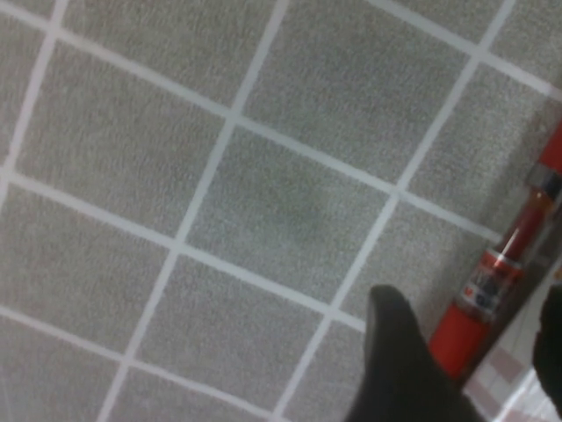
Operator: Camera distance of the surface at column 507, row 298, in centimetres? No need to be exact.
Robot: 15 cm
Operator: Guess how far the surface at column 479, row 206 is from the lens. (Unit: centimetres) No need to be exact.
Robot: 14 cm
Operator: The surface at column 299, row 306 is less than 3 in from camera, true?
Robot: no
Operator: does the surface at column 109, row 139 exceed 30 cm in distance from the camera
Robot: no
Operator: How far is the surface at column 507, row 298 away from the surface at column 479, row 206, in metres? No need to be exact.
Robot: 0.03 m
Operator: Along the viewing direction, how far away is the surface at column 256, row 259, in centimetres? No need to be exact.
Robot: 15 cm
